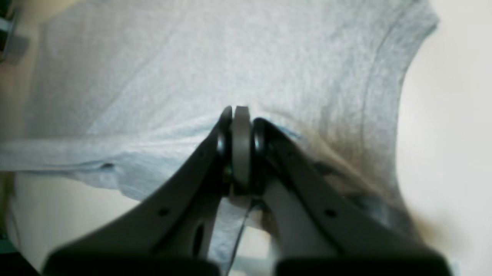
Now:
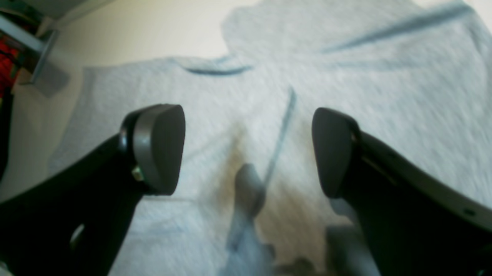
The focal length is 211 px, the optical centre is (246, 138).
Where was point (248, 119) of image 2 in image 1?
[176, 21]
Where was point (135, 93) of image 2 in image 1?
[81, 30]
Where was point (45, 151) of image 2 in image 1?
[16, 111]
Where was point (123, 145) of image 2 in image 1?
on the gripper
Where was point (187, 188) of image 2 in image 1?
[136, 95]
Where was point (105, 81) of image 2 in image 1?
[55, 29]
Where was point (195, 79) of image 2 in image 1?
[131, 0]
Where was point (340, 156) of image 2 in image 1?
on the gripper
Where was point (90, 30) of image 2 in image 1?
out of view
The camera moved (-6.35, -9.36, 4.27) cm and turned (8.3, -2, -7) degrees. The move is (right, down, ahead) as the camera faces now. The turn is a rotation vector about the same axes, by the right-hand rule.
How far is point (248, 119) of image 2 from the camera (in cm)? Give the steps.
In image 1: (176, 21)
Lens distortion: small
With the camera's turn undone = (176, 21) rotated by (-8.3, 2, 7) degrees = (200, 53)
Shift in y = 53 - 119 = -66 px
Pixels from centre = 53 - 138 = -85 px
Depth = (focal length * move down - pixels from centre * move ahead) / shift = (211 * (-9.36) - (-85) * 4.27) / (-66) = (-1974.96 - (-362.95)) / (-66) = -1612.01 / (-66) = 24.4 cm
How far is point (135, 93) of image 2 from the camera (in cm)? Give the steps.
In image 1: (81, 30)
Lens distortion: small
With the camera's turn undone = (81, 30) rotated by (-8.3, 2, 7) degrees = (114, 51)
Shift in y = 51 - 93 = -42 px
Pixels from centre = 51 - 138 = -87 px
Depth = (focal length * move down - pixels from centre * move ahead) / shift = (211 * (-9.36) - (-87) * 4.27) / (-42) = (-1974.96 - (-371.49)) / (-42) = -1603.47 / (-42) = 38.2 cm
